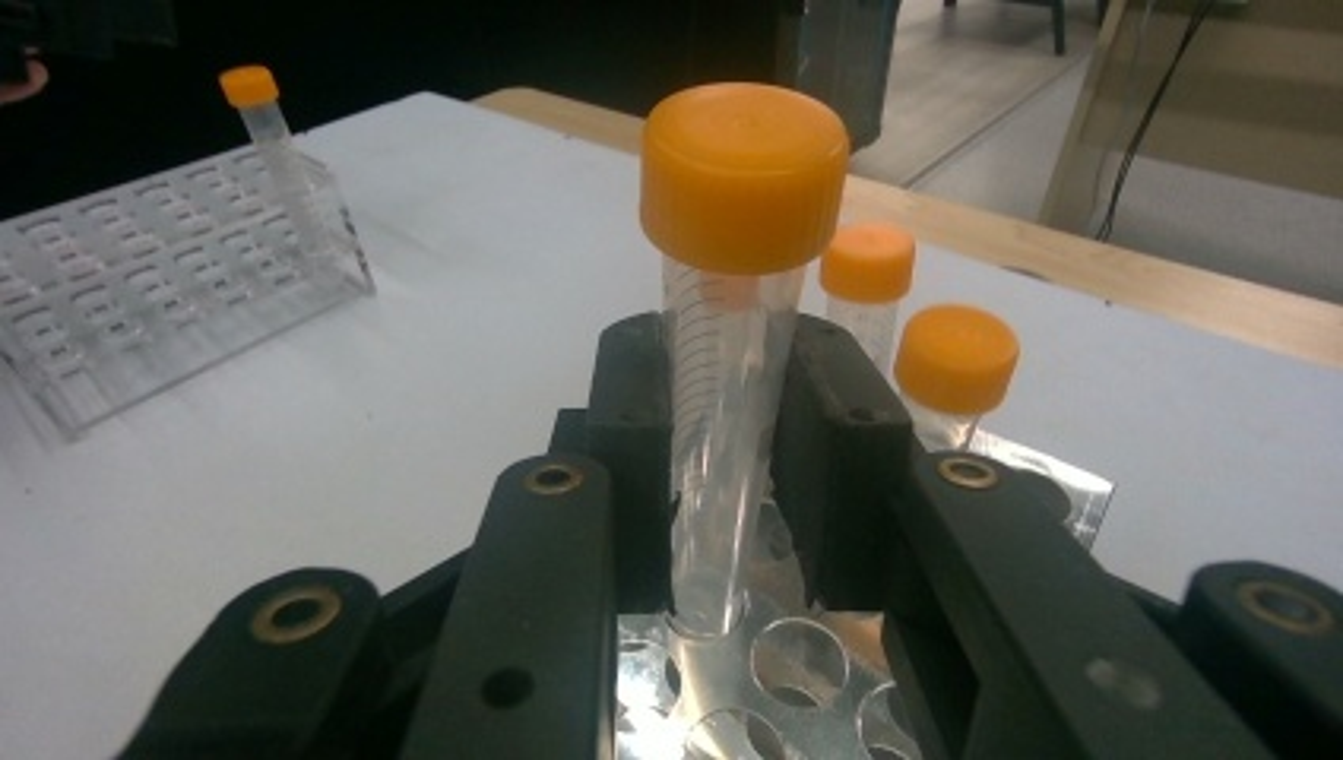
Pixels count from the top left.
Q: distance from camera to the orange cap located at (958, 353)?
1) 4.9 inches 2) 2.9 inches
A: 1) 4.9 inches
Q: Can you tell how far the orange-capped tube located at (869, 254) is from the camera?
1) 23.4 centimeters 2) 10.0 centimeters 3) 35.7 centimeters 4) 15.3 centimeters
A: 4) 15.3 centimeters
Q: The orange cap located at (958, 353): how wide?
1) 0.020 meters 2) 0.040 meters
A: 1) 0.020 meters
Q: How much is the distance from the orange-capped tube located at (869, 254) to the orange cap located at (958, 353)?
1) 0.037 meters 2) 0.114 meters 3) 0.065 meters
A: 1) 0.037 meters
